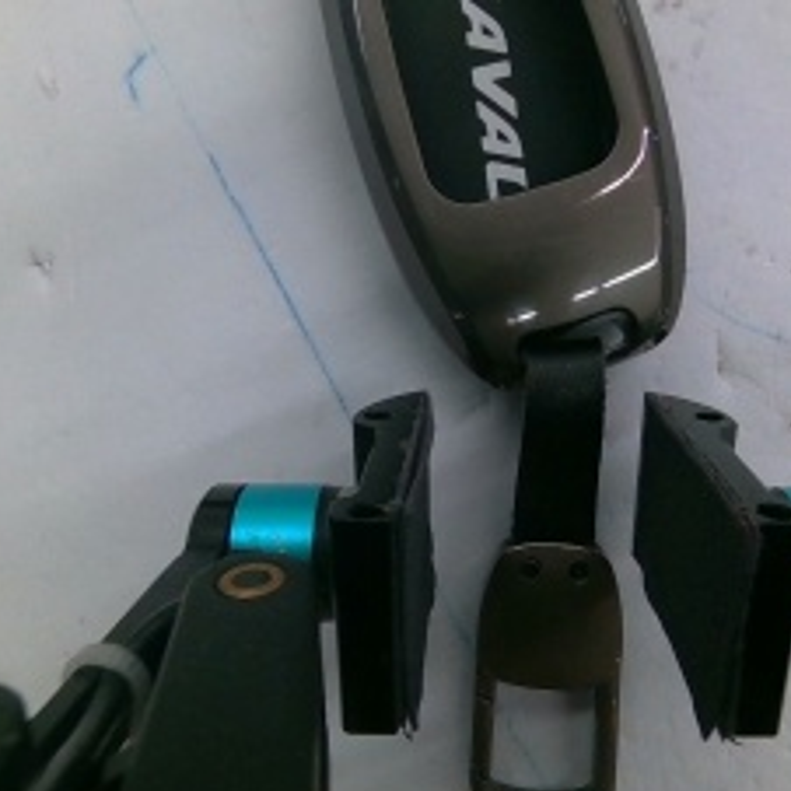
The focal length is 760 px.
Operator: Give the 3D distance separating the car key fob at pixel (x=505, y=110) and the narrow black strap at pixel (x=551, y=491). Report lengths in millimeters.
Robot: approx. 52 mm
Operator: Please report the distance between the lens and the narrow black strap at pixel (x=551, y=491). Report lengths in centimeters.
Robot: approx. 10.6 cm
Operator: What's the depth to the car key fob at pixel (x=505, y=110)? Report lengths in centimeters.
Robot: approx. 10.1 cm
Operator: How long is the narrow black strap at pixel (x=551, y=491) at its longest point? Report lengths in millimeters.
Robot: approx. 28 mm
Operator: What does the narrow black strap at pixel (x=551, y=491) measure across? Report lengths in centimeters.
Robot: approx. 1.0 cm
